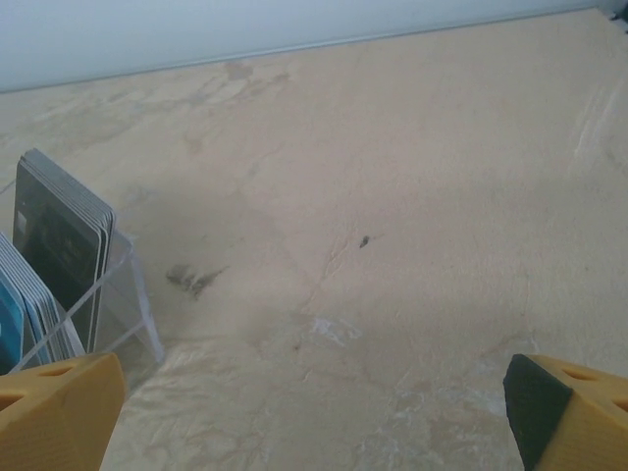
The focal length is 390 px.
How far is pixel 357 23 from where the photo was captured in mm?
449

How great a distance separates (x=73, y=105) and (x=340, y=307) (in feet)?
1.182

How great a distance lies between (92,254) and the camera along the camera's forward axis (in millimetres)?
144

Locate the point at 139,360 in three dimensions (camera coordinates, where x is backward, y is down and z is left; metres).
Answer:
(-0.187, 0.062, 0.084)

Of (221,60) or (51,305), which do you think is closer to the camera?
(51,305)

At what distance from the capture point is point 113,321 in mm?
201

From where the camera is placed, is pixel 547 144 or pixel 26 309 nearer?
pixel 26 309

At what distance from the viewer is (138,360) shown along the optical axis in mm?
187

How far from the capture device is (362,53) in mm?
360

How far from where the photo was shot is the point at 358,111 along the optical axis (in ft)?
0.977

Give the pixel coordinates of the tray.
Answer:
(129,293)

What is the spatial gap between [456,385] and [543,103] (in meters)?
0.216

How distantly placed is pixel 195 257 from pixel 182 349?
57 mm

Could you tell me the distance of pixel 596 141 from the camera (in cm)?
23.7

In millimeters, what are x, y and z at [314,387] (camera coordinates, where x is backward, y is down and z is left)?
(-166, 66, -1)

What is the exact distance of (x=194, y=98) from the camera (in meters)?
0.353

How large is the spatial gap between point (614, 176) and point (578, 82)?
0.102 metres
